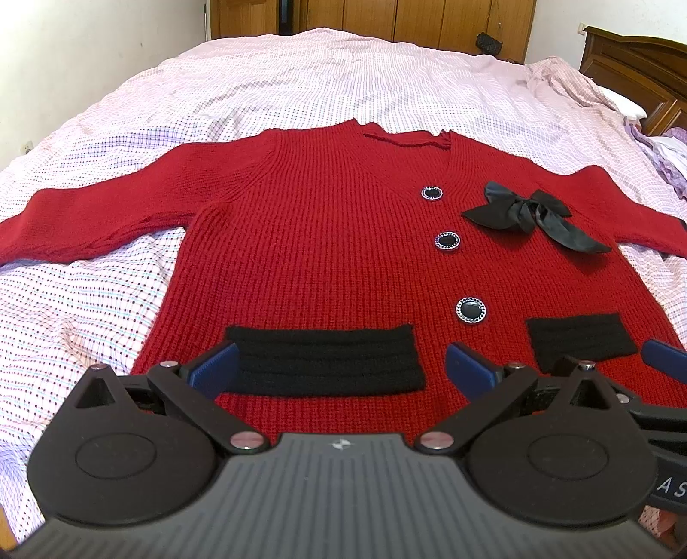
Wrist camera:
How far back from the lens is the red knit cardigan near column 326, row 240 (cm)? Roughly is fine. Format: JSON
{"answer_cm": 25}

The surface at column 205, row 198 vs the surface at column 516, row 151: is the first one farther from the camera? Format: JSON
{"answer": false}

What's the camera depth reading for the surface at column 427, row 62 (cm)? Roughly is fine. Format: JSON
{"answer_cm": 79}

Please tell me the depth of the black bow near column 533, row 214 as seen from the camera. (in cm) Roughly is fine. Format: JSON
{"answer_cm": 30}

